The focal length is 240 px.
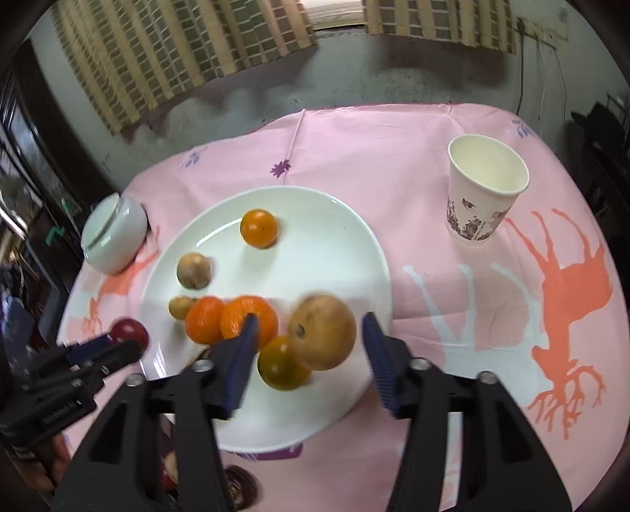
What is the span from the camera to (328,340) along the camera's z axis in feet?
0.31

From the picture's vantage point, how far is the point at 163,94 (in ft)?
2.05

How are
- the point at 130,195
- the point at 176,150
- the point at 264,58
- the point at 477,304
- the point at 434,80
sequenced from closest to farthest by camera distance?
1. the point at 477,304
2. the point at 130,195
3. the point at 264,58
4. the point at 434,80
5. the point at 176,150

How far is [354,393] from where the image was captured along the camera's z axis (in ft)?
0.44

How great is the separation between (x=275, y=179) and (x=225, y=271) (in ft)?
0.44

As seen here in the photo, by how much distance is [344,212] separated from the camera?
217mm

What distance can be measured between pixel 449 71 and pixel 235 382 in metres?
0.95

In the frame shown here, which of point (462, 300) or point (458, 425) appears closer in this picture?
point (458, 425)

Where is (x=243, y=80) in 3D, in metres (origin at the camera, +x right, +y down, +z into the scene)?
(-0.240, -0.617, 0.654)

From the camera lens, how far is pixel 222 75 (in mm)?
495

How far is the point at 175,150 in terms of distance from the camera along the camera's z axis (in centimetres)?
89.5

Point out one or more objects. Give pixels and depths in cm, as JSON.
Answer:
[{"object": "blurred tan fruit", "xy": [323, 333], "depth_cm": 9.4}, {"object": "printed paper cup", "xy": [486, 193], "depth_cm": 13.2}]

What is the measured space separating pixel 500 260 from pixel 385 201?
0.13m

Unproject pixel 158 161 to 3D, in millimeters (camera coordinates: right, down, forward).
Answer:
(-750, -469, 944)

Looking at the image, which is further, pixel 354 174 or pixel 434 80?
pixel 434 80

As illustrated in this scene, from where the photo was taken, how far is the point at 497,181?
0.528 feet

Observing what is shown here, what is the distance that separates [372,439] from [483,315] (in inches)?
5.18

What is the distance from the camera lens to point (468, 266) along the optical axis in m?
0.18
